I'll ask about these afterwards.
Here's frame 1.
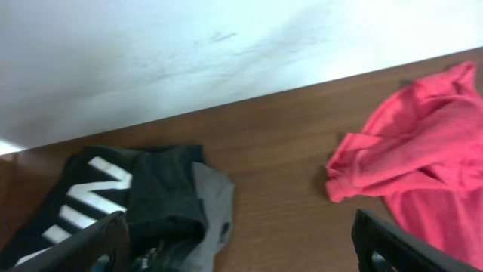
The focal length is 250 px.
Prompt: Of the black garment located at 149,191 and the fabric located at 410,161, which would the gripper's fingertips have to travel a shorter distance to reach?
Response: The black garment

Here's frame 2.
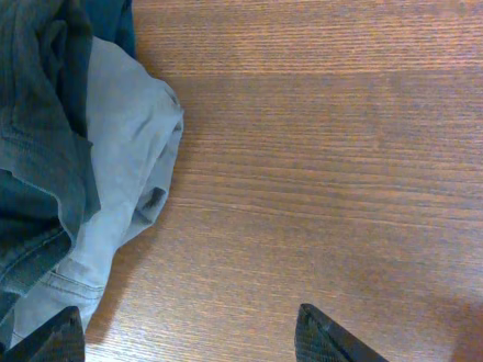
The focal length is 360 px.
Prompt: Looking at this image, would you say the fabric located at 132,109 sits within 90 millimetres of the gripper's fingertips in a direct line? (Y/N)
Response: N

